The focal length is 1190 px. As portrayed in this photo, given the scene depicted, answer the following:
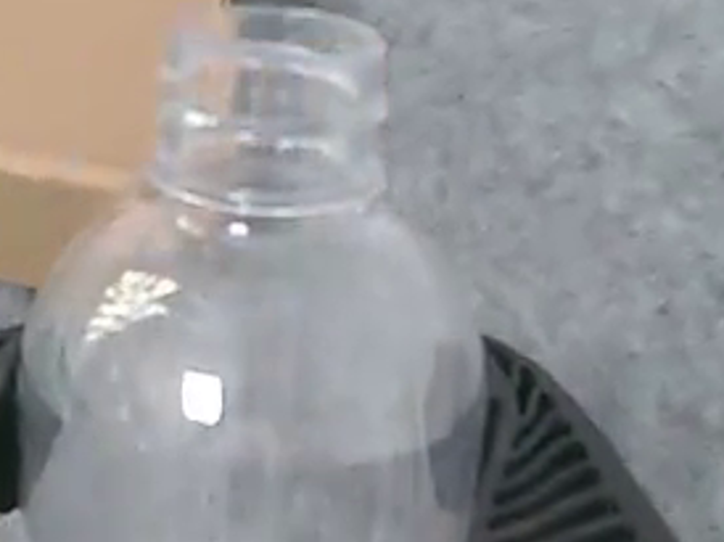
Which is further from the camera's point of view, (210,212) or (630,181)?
(630,181)

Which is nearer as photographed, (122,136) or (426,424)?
(426,424)

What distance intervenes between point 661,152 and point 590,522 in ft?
0.675

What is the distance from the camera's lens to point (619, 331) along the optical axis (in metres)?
0.273

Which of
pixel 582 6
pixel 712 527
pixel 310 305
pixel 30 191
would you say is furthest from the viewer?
pixel 582 6

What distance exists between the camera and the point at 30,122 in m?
0.275

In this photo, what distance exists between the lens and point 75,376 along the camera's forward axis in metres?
0.113

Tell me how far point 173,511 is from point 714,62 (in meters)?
0.249

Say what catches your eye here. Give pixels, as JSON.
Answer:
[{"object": "uncapped clear bottle", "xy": [247, 329]}]

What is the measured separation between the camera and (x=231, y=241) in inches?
4.45

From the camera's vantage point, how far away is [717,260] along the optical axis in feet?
0.940

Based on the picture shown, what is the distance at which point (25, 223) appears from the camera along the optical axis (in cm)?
22.4

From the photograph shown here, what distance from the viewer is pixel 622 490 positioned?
4.28 inches

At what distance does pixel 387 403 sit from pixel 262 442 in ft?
0.041

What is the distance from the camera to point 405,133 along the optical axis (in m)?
0.289

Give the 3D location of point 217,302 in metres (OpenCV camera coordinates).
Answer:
(-0.013, 0.003, 0.111)

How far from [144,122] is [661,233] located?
124mm

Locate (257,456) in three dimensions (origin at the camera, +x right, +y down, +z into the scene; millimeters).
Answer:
(-10, 17, 109)
